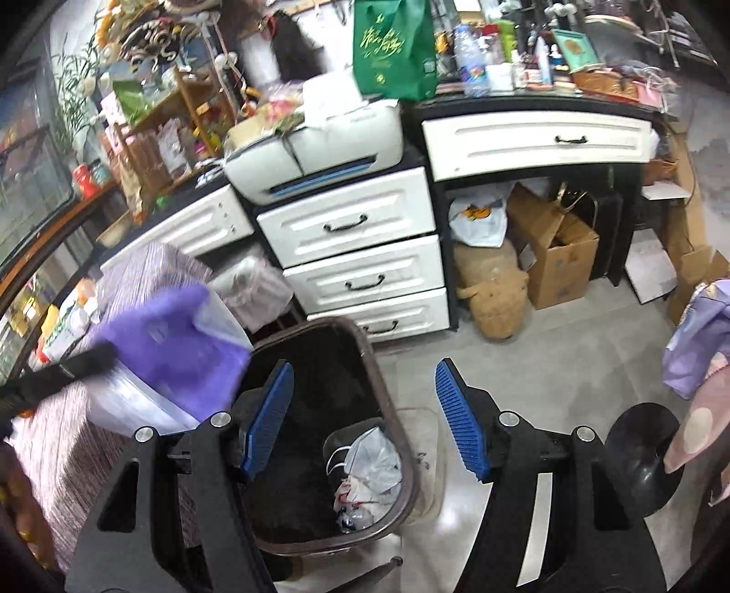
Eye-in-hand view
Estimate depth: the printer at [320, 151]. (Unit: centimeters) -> About 52.1 centimeters
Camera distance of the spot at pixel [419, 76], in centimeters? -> About 49.8 centimeters
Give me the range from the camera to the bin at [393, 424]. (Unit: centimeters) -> About 25.5 centimeters
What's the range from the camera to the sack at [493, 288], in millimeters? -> About 790 millimeters
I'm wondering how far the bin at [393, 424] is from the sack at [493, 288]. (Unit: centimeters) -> About 66.0 centimeters
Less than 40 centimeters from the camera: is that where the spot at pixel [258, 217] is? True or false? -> False
